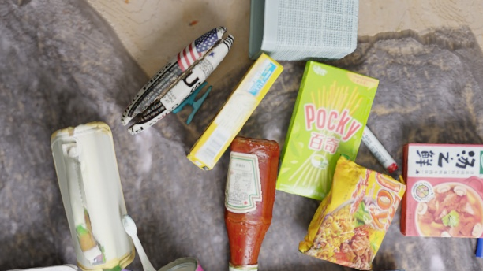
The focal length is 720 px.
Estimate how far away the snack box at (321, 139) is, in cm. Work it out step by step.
Endpoints: (343, 69), (307, 197)
Actual size: about 15.8 cm
Apparent size = sqrt((343 - 307)^2 + (197 - 69)^2) = 133 px
Depth = focal length * actual size / apparent size = 720 * 15.8 / 133 = 85.5 cm
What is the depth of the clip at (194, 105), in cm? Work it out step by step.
Endpoints: (212, 86), (186, 119)
Actual size: about 5.0 cm
Apparent size = sqrt((212 - 186)^2 + (119 - 86)^2) = 42 px
Depth = focal length * actual size / apparent size = 720 * 5.0 / 42 = 85.7 cm
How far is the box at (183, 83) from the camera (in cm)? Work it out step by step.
Endpoints: (127, 129), (229, 34)
Actual size: about 16.0 cm
Apparent size = sqrt((229 - 127)^2 + (129 - 34)^2) = 139 px
Depth = focal length * actual size / apparent size = 720 * 16.0 / 139 = 82.9 cm
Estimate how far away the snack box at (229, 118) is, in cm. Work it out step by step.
Endpoints: (273, 60), (196, 166)
Actual size: about 15.0 cm
Apparent size = sqrt((273 - 196)^2 + (166 - 60)^2) = 131 px
Depth = focal length * actual size / apparent size = 720 * 15.0 / 131 = 82.4 cm
